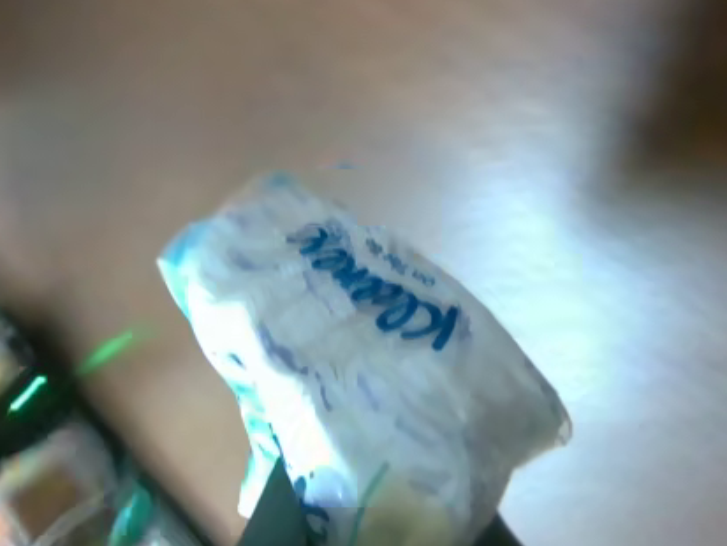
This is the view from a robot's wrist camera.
Please verify whether the lens is less than 20 cm from point column 14, row 18. Write 1 for yes and 0 for no.
=> 0
Depth comparison between point column 671, row 51 and the pack at column 358, row 358: which is farther?
=> point column 671, row 51
Depth reading at point column 423, row 495 (centimeters)? Leave out the unit.
=> 6.6
I need the actual distance from point column 150, row 212 to the pack at column 358, row 358, not the on-screen one. (Unit: centimeters) Leave out the unit.
=> 22.1
